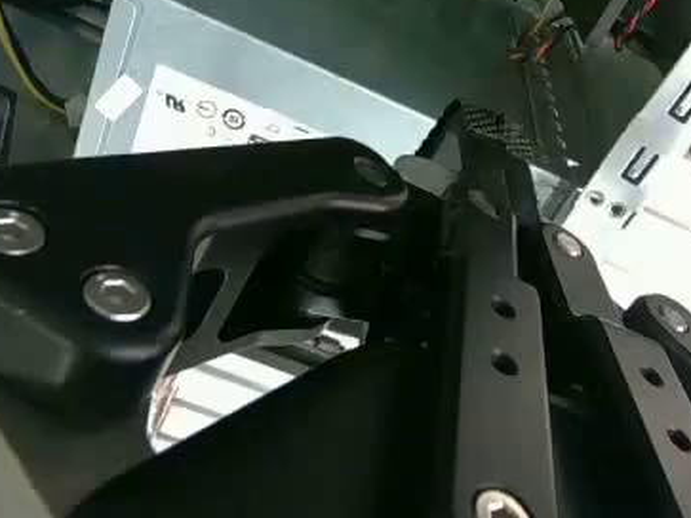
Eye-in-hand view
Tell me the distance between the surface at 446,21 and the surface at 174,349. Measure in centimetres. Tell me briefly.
The distance of the surface at 446,21 from the surface at 174,349 is about 23.0 cm.
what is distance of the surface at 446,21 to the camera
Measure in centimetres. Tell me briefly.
The camera sees the surface at 446,21 at a depth of 27.7 cm.
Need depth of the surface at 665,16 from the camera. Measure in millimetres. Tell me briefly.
The camera sees the surface at 665,16 at a depth of 186 mm.
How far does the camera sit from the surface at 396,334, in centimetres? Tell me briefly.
From where the picture was taken, the surface at 396,334 is about 10.8 cm away.
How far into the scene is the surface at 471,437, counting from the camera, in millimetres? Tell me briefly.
From where the picture was taken, the surface at 471,437 is about 71 mm away.
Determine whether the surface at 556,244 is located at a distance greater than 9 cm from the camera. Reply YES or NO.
YES
